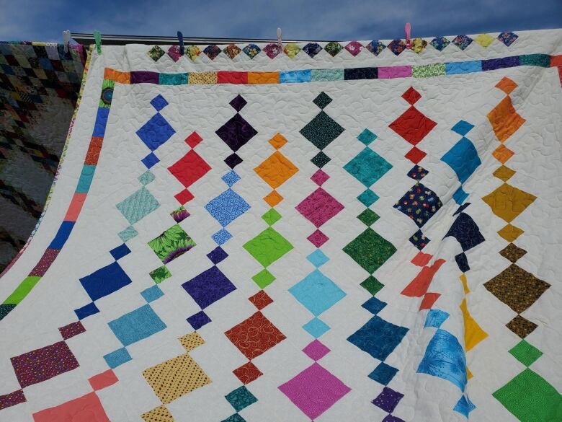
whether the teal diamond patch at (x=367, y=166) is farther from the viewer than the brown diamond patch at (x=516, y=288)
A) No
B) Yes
B
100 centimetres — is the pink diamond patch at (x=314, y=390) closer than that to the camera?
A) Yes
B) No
B
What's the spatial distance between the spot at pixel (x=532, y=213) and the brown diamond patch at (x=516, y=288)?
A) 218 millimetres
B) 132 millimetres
A
